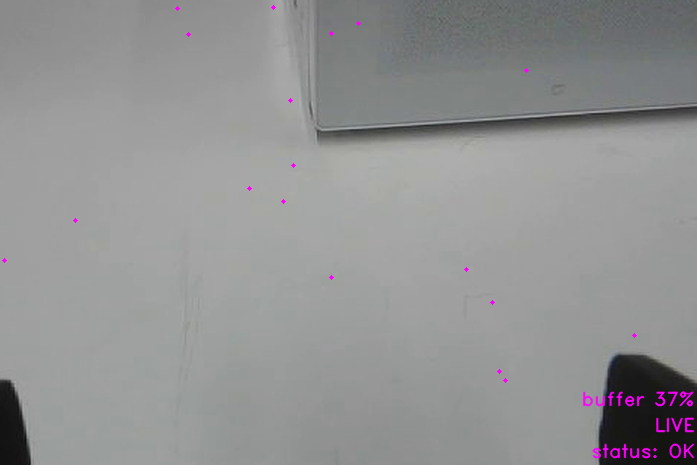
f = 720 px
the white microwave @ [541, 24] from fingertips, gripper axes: Right 5.9 in, up 1.5 in and forward 15.1 in.
